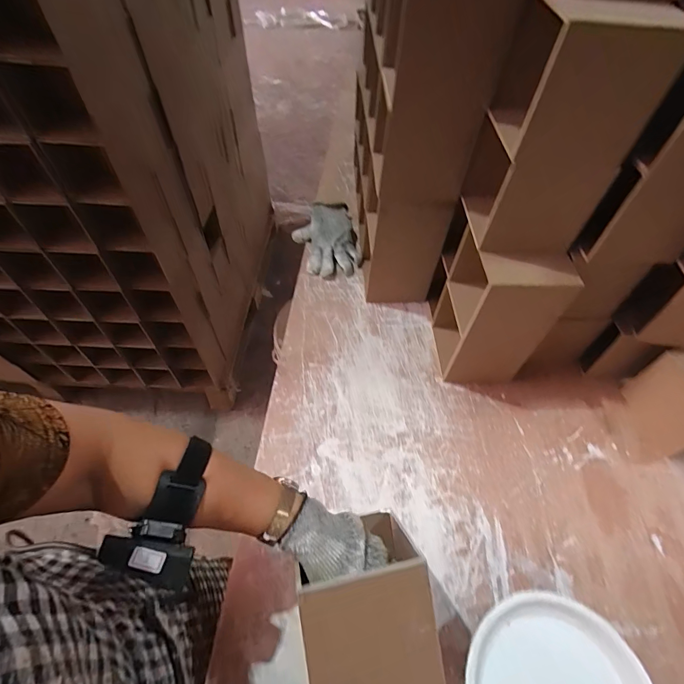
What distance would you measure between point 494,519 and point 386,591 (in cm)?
23.2

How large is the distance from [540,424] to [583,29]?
46.9cm

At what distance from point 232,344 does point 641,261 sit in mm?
1132

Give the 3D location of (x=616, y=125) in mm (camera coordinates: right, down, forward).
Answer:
(247, -195, 345)

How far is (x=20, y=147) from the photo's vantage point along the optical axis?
65.6 cm

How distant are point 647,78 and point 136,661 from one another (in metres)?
0.627

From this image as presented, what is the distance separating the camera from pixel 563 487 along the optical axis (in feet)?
1.715

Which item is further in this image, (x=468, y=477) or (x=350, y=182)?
(x=350, y=182)

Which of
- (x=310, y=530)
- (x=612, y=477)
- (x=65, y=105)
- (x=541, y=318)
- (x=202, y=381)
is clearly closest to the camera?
(x=310, y=530)

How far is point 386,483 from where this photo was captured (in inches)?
20.42

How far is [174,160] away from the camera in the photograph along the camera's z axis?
918mm

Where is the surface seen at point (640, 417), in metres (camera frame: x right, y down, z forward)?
(0.443, 0.112, 0.577)

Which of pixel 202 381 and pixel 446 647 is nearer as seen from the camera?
pixel 446 647

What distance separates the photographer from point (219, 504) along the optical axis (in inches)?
13.20

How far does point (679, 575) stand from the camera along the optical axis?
462 millimetres

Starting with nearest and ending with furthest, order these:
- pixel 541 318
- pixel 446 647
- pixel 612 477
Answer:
pixel 446 647 < pixel 541 318 < pixel 612 477

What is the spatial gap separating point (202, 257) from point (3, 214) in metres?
0.413

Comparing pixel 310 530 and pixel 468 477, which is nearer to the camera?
pixel 310 530

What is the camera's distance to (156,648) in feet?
1.161

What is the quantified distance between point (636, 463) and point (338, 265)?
1.836ft

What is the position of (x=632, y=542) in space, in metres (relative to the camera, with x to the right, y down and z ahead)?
(0.360, 0.248, 0.484)

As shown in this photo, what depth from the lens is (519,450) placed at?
0.550 m

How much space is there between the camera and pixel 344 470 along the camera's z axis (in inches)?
20.75
